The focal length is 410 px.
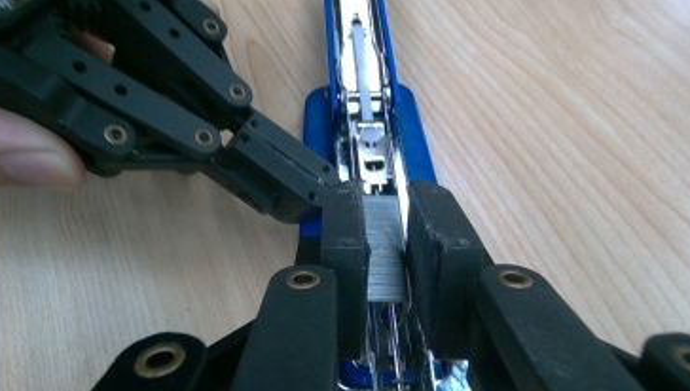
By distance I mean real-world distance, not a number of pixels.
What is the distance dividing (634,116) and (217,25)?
0.184m

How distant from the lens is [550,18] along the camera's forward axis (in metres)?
0.217

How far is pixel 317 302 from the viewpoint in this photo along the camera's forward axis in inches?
2.49

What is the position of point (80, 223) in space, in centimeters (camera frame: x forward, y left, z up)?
(16.4, 10.5, -1.1)

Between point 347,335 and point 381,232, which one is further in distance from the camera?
point 381,232

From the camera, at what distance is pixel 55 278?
15.4cm

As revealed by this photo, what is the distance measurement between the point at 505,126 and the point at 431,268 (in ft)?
0.428

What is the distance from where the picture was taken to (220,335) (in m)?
0.144

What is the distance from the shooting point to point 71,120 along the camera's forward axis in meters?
0.097

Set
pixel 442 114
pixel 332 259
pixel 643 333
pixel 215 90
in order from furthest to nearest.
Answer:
pixel 442 114
pixel 643 333
pixel 215 90
pixel 332 259

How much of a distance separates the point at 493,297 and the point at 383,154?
0.076 meters

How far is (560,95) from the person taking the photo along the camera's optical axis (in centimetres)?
19.3

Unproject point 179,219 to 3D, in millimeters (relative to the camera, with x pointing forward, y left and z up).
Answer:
(164, 66, -9)

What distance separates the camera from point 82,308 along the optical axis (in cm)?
14.8

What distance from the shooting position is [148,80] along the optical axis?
0.130 meters

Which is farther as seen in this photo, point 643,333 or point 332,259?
point 643,333

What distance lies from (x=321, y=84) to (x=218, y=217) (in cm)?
7.9

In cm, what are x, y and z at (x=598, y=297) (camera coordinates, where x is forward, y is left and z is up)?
(14.9, -9.3, -3.7)

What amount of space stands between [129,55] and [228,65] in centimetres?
2.9

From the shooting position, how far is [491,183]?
171 mm

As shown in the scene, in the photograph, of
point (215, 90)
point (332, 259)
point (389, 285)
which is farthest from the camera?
point (215, 90)

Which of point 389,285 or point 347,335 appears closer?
point 347,335

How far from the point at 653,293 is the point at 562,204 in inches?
1.76
